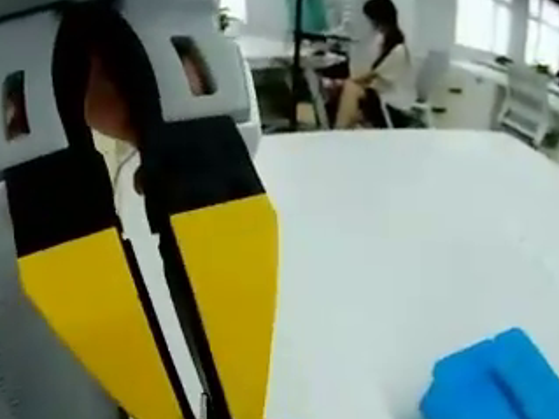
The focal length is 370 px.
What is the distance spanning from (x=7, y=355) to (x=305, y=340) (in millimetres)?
259

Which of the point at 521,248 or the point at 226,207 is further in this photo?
the point at 521,248

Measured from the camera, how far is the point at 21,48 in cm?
7.9

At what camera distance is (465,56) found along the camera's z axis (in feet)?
14.775

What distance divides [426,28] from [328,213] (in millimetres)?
4120

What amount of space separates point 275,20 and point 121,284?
15.423 feet

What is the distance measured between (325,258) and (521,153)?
826mm

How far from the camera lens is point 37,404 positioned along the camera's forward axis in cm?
19.5

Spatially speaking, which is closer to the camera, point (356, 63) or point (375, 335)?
point (375, 335)

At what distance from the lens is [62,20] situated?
87 mm

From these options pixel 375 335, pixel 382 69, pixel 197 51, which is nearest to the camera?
pixel 197 51

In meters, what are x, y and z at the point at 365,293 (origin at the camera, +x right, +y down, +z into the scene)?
(0.097, 0.091, 0.397)

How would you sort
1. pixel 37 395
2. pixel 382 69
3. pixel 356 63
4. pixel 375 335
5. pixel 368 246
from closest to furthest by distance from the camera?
1. pixel 37 395
2. pixel 375 335
3. pixel 368 246
4. pixel 382 69
5. pixel 356 63

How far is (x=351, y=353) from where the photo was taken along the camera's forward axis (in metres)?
0.326

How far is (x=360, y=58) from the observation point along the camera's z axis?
2.284 m

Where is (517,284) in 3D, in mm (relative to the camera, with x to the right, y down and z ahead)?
(330, 92, 423)

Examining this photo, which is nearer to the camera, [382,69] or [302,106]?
[382,69]

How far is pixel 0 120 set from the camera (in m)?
0.072

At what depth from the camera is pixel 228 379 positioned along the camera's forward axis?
78 millimetres

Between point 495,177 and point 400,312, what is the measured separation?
0.521m

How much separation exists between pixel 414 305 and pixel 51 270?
1.267 feet

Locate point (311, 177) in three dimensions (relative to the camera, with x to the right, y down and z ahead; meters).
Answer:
(0.055, -0.054, 0.633)

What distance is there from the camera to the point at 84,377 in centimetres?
25.0
